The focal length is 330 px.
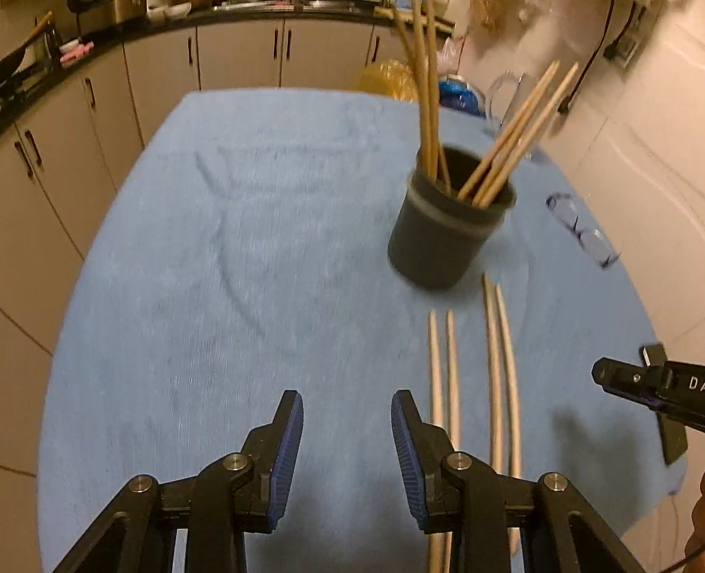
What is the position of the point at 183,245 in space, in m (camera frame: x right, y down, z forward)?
(-0.146, -0.039, 0.256)

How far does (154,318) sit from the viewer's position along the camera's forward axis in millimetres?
211

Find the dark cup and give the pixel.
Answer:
(448,229)

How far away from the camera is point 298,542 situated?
14.3 centimetres

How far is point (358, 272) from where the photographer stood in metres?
0.269

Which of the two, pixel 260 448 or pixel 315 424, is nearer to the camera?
pixel 260 448

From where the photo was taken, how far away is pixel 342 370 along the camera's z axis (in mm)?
215

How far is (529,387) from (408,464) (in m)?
0.200

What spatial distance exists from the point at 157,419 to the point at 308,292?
145 millimetres

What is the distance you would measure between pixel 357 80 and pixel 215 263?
701 mm

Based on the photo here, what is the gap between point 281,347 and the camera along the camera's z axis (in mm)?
218

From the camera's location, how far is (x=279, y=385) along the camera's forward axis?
0.660ft

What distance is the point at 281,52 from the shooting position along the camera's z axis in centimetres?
108.0

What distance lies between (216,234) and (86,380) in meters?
0.165

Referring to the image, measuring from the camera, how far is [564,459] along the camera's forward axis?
7.67 inches

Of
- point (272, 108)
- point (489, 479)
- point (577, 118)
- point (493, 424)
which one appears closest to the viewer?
point (489, 479)

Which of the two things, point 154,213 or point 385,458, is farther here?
point 154,213

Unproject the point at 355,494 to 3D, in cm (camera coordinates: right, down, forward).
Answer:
(0.2, 12.4, 16.7)
